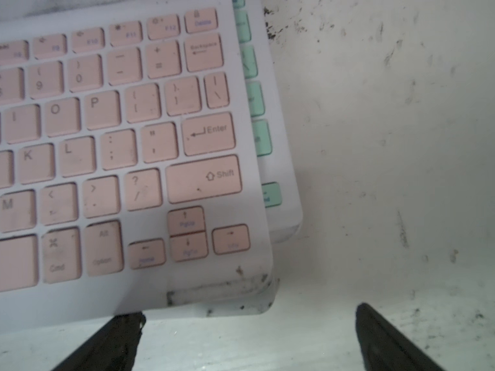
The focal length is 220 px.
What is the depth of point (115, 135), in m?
0.09
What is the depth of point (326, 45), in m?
0.15
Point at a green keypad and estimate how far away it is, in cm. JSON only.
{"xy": [254, 87], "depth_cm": 10.1}
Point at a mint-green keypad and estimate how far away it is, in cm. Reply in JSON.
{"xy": [260, 125], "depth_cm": 9.8}
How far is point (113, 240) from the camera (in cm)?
8.4
